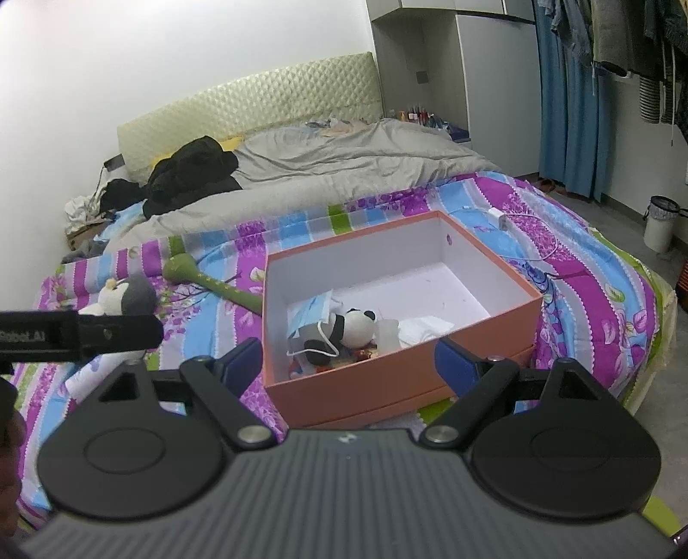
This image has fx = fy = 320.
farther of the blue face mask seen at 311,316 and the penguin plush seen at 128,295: penguin plush
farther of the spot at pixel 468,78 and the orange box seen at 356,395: spot at pixel 468,78
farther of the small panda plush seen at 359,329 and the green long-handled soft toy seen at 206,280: green long-handled soft toy
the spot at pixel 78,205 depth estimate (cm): 149.1
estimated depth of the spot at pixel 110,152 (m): 1.740
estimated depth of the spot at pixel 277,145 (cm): 124.0
